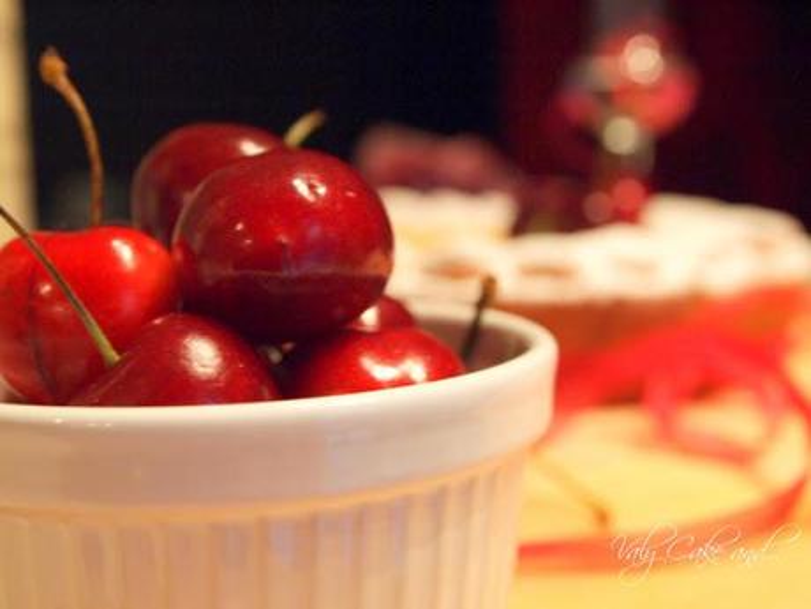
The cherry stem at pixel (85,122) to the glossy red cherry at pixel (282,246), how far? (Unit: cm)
3.9
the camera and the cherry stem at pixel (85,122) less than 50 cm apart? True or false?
True
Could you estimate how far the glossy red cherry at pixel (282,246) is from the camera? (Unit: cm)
19.7
